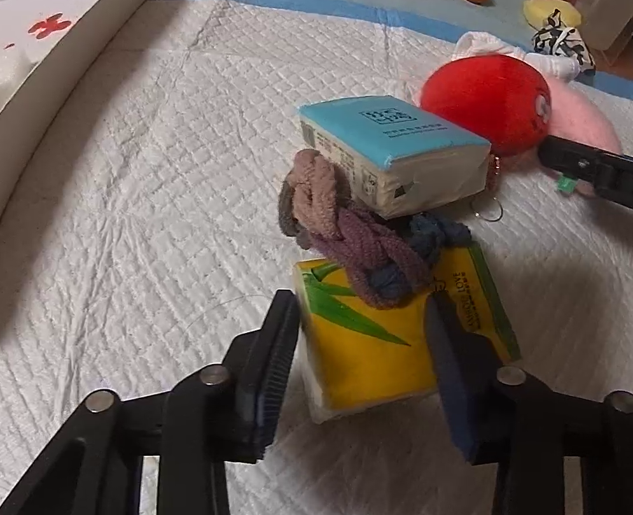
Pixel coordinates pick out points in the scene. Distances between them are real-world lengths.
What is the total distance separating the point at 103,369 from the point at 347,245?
0.327ft

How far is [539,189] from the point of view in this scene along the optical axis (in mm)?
196

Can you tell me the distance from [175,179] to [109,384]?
0.303ft

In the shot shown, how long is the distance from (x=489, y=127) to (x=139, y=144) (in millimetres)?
163

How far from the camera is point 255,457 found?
71 millimetres

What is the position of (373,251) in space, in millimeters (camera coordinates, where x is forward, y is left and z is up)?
(109, -16, 2)

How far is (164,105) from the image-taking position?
186 millimetres

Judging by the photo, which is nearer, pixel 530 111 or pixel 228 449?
pixel 228 449

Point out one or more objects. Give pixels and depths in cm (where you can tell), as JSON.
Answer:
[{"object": "yellow tissue pack", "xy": [383, 354], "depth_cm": 11.3}, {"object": "braided purple-blue rope", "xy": [358, 245]}, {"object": "white cardboard tray", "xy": [46, 99], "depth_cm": 15.4}, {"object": "blue tissue pack", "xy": [396, 150], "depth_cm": 12.0}]

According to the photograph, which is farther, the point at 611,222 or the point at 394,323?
the point at 611,222

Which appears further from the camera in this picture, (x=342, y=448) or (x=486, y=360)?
(x=342, y=448)

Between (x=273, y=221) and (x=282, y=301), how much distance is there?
0.197 feet

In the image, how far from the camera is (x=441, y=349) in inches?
3.75

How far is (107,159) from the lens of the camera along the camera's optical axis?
0.165 meters

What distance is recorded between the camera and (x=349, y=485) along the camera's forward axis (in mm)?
119

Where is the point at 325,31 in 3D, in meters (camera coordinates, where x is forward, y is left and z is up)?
(0.240, -0.003, 0.156)

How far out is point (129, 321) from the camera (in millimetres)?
136

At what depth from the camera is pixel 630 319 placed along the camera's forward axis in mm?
164
